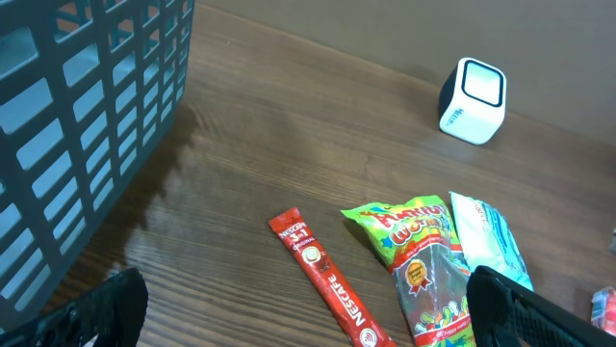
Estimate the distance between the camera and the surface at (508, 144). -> 556 millimeters.
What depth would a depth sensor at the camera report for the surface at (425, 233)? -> 307 millimeters.
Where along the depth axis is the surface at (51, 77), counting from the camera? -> 136 millimeters.
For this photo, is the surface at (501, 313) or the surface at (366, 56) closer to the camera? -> The surface at (501, 313).
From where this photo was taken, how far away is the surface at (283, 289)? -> 279 millimeters.
